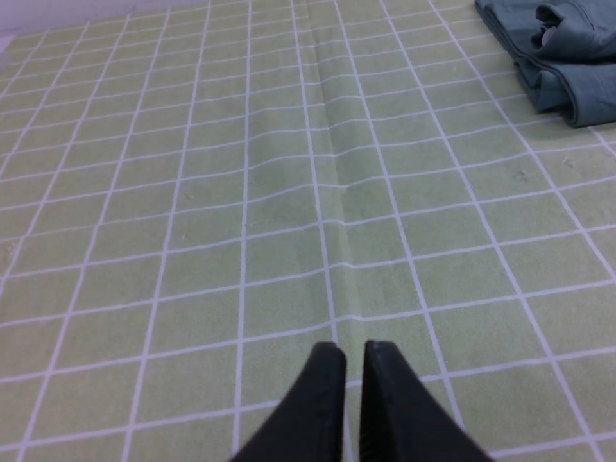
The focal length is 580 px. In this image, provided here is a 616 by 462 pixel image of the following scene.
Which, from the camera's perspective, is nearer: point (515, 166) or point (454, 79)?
point (515, 166)

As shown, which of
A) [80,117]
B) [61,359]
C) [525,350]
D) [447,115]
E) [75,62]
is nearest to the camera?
[525,350]

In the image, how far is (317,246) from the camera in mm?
336

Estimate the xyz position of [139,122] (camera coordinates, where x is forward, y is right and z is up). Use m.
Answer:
(0.496, -0.140, 0.091)

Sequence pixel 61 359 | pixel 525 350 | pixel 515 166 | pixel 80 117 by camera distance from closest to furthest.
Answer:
pixel 525 350 < pixel 61 359 < pixel 515 166 < pixel 80 117

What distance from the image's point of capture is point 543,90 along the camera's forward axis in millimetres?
398

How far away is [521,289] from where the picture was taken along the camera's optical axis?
0.29m

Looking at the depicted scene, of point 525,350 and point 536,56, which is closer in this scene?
point 525,350

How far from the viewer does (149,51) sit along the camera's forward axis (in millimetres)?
616

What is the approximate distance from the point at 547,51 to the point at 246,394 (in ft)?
1.05

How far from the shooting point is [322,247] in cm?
33.4

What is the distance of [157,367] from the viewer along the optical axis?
28.8 centimetres

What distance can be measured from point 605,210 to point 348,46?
1.022 ft

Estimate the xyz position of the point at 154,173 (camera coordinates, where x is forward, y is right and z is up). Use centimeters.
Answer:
(42.9, -11.1, 4.2)

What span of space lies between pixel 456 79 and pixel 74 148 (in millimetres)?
312

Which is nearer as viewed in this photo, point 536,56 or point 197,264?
point 197,264

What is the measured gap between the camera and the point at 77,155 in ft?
1.53

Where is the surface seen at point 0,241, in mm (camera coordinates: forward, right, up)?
(391, -200, -7)

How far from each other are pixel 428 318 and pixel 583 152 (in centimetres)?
17.3

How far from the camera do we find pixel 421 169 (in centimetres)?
38.1

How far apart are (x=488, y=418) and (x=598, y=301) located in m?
0.09

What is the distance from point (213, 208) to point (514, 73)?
0.26 m

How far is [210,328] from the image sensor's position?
0.991ft
